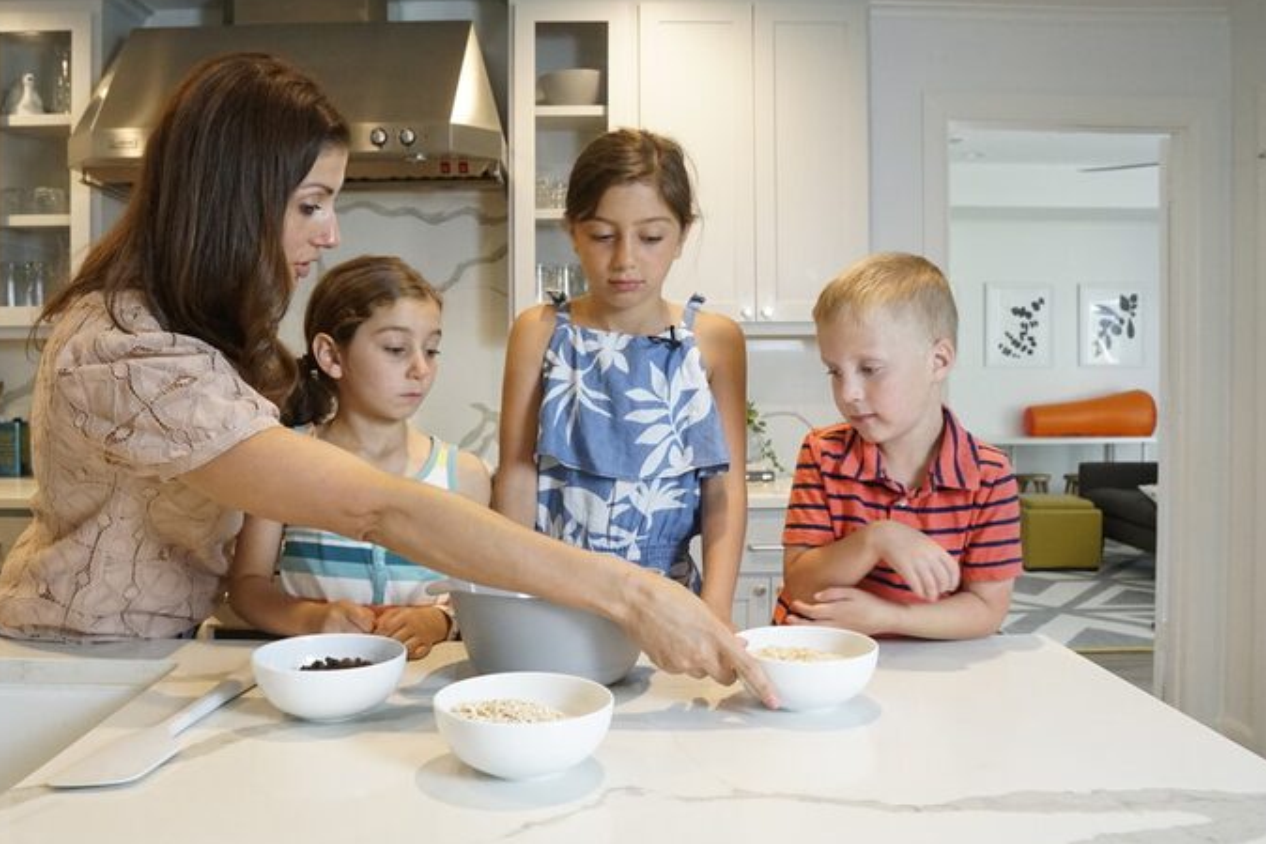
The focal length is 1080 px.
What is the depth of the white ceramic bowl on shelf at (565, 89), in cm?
314.8
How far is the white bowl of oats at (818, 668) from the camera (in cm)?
98.4
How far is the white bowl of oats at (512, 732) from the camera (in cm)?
82.8
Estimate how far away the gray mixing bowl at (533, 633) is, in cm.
104.2
